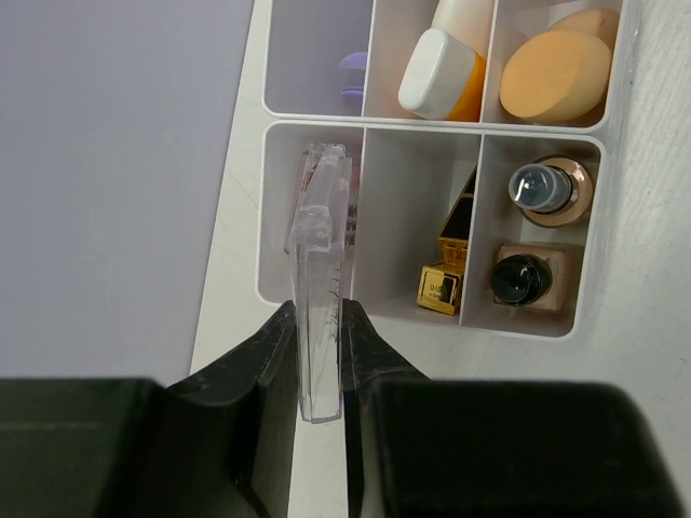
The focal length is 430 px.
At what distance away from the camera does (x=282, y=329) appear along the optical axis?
0.369 ft

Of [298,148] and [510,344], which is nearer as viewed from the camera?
[298,148]

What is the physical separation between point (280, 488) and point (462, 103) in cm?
17.7

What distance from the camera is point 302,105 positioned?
229 millimetres

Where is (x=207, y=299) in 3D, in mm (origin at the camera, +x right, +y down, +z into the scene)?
(-145, 41, 474)

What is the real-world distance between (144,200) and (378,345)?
354mm

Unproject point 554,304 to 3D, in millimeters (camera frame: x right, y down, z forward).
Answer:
(104, 20, 201)

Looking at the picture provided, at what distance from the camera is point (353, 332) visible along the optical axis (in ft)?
0.360

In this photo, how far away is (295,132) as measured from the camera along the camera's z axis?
0.728 ft

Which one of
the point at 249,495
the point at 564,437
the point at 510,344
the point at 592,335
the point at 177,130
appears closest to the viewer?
the point at 564,437

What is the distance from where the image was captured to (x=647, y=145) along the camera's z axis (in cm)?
23.0

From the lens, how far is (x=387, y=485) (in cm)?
3.1

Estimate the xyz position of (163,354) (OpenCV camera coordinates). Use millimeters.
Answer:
(-194, 102, 470)

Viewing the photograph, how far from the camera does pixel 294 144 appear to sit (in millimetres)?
228

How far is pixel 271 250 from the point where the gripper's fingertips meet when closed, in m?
0.091

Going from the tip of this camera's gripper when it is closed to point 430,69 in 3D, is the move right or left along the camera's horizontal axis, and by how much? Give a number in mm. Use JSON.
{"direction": "right", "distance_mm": 44}

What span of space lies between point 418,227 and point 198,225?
27.0cm

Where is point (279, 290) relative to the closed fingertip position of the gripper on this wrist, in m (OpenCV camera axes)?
(-0.027, -0.001, 0.087)

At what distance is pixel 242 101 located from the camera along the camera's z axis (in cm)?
42.2

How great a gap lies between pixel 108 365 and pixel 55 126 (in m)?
0.231

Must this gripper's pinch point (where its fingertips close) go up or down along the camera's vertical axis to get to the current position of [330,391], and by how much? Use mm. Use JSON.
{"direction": "down", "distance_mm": 20}

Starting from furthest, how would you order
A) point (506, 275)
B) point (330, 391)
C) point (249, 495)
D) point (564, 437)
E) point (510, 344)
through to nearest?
point (510, 344) → point (506, 275) → point (330, 391) → point (249, 495) → point (564, 437)

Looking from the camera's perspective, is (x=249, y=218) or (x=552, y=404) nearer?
(x=552, y=404)

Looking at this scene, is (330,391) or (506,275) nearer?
(330,391)

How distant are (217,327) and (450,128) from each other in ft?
1.160

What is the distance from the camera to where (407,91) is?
0.182 metres
